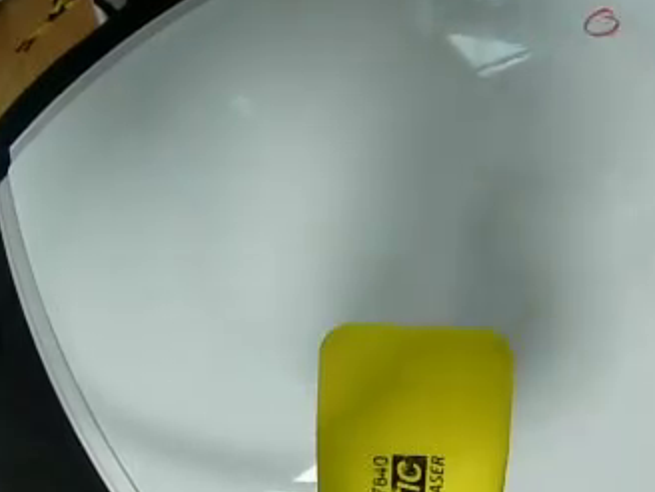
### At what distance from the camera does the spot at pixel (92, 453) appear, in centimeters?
18.0

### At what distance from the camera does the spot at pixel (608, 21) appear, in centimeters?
19.9

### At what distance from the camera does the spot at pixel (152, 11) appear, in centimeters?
24.1

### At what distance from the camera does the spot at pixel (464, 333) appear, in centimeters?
9.1

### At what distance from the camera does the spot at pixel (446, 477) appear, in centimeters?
7.9

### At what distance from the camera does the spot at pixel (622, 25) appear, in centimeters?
19.8

